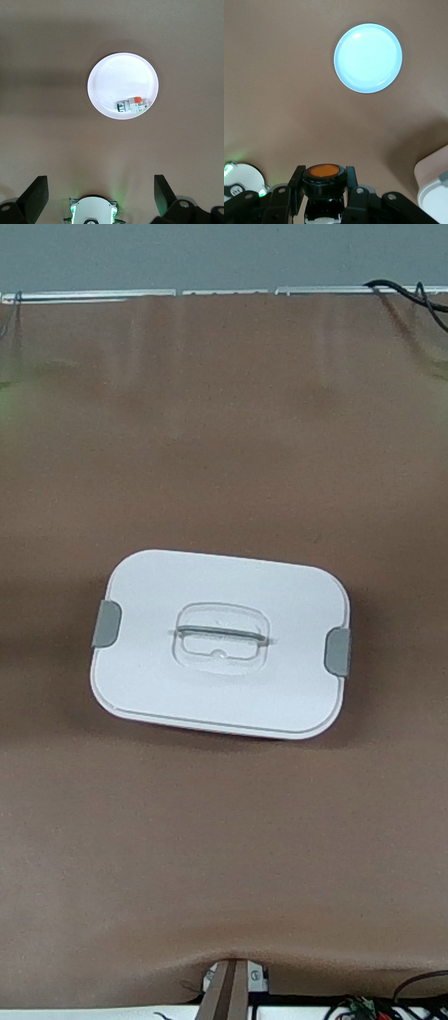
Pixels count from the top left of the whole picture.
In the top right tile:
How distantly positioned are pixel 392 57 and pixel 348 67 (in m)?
0.126

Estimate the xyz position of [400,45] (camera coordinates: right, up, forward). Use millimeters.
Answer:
(177, 182, 495)

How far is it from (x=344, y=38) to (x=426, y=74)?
0.831 ft

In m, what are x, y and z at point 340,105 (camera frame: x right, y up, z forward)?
(0.015, 0.021, 0.570)

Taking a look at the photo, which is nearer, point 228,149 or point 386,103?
point 386,103

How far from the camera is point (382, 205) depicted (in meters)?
0.108

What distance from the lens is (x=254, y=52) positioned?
547 millimetres

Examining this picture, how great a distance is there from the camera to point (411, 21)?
1.556 ft

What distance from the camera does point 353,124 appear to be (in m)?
0.586

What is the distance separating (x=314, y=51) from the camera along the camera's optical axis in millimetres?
526

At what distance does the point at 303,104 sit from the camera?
58.3 cm

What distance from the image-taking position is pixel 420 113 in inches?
21.62

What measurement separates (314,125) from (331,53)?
0.234 meters

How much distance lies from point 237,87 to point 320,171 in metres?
0.562

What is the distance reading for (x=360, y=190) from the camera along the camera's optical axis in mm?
117

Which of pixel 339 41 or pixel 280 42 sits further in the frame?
pixel 280 42

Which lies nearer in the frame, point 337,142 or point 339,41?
point 339,41
